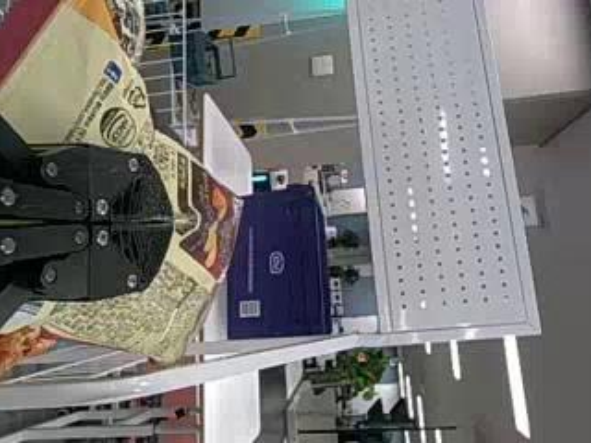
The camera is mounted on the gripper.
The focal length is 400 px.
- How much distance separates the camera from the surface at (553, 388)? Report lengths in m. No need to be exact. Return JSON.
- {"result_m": 2.87}
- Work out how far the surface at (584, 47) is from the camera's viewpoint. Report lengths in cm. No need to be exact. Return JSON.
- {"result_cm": 216}
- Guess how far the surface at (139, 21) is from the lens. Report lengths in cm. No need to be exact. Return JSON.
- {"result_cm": 57}
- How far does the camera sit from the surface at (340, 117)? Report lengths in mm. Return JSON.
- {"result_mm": 1830}
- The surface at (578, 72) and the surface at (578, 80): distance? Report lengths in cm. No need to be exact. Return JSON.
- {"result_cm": 4}
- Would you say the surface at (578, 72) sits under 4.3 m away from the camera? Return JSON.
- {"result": true}
